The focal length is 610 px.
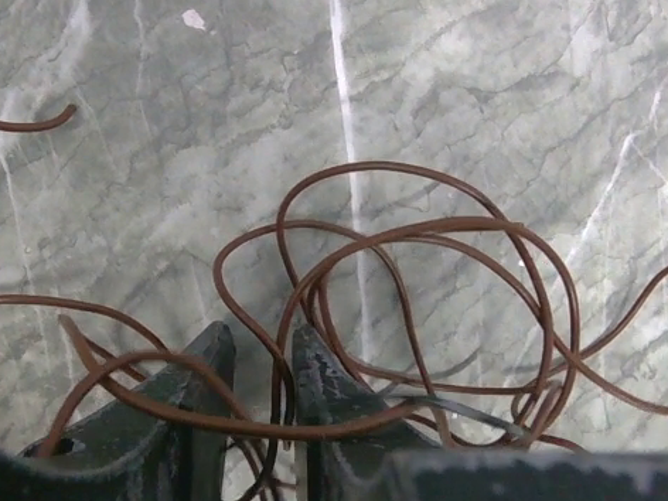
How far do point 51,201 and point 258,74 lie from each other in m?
0.056

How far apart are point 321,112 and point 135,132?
0.147 ft

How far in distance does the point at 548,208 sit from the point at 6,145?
0.457ft

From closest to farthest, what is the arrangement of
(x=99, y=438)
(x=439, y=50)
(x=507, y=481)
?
(x=507, y=481)
(x=99, y=438)
(x=439, y=50)

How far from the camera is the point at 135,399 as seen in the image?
8.9cm

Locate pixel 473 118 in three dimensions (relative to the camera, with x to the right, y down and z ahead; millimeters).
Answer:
(36, -34, 163)

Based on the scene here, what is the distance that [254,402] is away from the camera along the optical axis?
158 millimetres

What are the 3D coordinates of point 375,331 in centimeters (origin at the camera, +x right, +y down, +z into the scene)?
(1.1, 2.2, 16.4)

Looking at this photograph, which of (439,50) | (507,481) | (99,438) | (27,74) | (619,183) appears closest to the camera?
(507,481)

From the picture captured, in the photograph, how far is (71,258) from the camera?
0.448 feet

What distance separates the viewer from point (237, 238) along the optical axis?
0.148 meters

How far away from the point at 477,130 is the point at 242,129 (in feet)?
0.204

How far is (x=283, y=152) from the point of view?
0.149 meters

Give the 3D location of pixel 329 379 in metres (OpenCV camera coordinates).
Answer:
(-0.001, 0.022, 0.103)

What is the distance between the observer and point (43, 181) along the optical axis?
0.132m

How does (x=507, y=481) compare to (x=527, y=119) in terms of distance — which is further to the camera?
(x=527, y=119)

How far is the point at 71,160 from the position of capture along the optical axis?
5.26 inches

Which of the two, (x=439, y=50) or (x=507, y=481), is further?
(x=439, y=50)

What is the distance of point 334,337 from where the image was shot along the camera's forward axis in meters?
0.158

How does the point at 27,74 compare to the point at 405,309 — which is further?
the point at 405,309

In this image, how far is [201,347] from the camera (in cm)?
12.0

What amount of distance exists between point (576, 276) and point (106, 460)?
0.151m

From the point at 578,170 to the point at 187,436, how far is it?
135 mm
